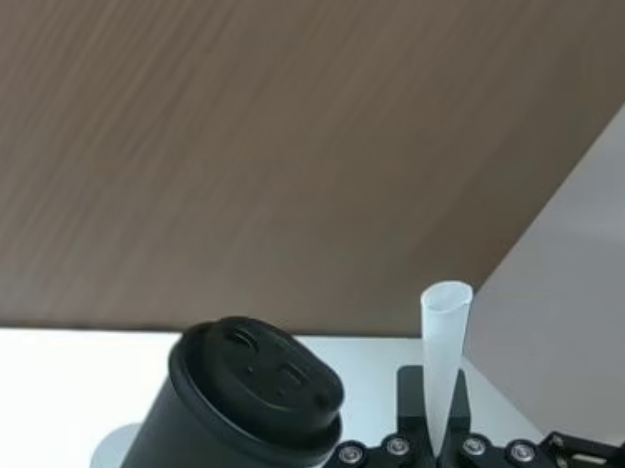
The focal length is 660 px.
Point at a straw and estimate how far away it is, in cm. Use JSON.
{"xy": [444, 341], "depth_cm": 15.7}
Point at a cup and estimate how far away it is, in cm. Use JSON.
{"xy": [216, 447], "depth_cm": 27.6}
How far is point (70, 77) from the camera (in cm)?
31.0
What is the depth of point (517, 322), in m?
0.826
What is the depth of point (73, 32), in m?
0.297
